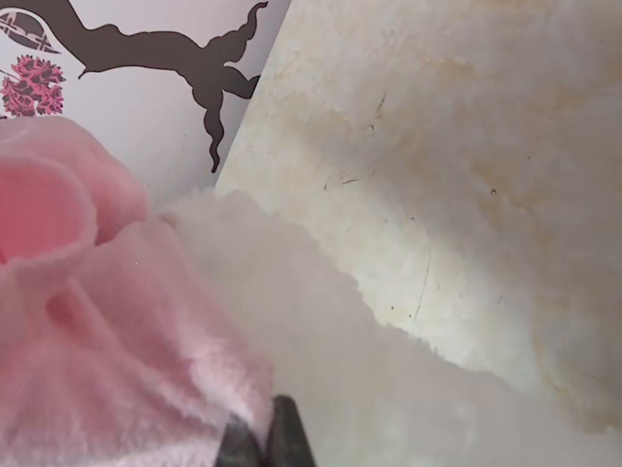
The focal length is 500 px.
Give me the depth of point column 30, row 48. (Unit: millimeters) 596 mm
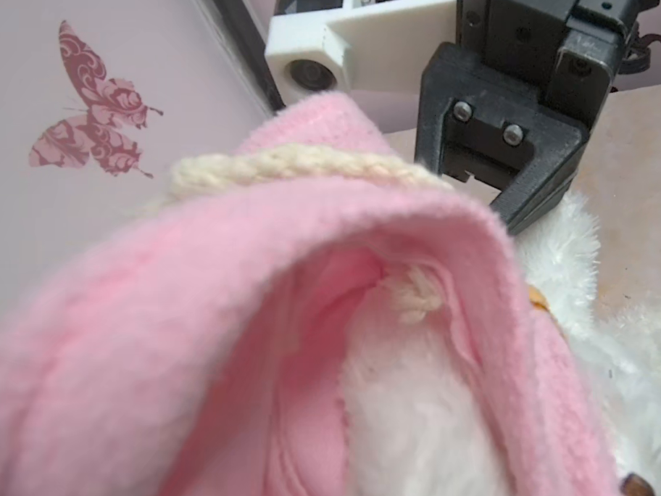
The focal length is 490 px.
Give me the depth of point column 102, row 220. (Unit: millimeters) 718 mm
